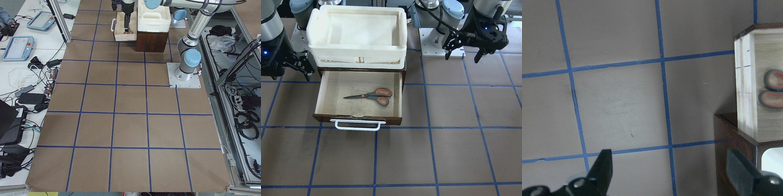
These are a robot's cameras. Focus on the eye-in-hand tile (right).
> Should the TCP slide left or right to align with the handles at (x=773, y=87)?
The answer is right.
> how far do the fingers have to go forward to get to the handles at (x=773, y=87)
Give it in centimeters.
22.2 cm forward.
